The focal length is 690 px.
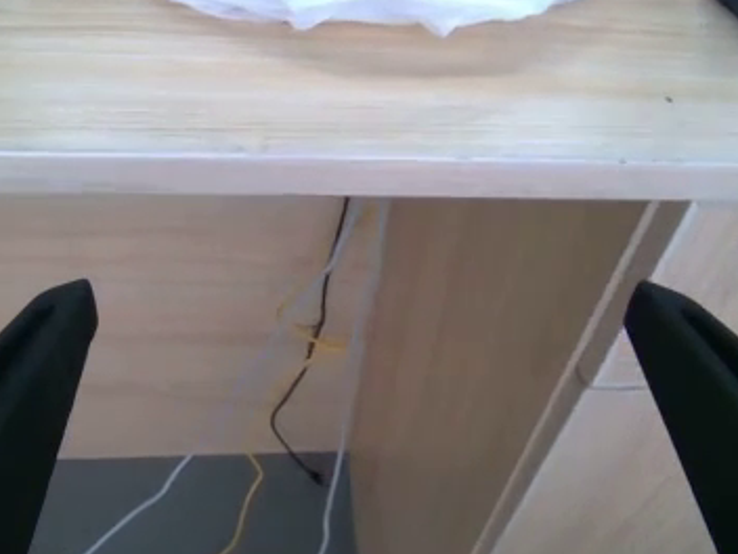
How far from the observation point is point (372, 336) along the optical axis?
963mm

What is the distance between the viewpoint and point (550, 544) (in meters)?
0.517

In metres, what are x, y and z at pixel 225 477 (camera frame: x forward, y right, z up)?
(1.157, -0.254, -0.352)

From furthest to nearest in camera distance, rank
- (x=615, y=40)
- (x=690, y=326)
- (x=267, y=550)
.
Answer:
(x=267, y=550) → (x=615, y=40) → (x=690, y=326)

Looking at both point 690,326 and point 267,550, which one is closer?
point 690,326

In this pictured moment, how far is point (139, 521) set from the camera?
108.8cm

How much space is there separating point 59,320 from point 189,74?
22.9 centimetres

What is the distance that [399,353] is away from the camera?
2.659ft

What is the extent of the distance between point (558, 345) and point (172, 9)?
286mm

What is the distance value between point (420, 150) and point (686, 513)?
38.3 centimetres

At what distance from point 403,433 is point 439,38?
1.721ft

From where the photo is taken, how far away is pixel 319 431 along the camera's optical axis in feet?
3.853

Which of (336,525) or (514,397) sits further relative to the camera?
(336,525)

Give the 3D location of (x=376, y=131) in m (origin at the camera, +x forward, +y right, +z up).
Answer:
(0.294, 0.002, 0.060)

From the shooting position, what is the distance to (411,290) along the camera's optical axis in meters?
0.758

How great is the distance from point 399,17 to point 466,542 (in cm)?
41.7

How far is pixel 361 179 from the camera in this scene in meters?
0.287

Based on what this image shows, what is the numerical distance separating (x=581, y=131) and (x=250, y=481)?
996mm

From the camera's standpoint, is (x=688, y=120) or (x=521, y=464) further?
(x=521, y=464)

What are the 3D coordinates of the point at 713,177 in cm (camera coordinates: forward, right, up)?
(30.9, 14.6, 4.2)

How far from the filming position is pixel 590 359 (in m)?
0.388

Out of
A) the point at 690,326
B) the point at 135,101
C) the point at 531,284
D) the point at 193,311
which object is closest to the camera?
the point at 690,326

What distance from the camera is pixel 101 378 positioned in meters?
1.034
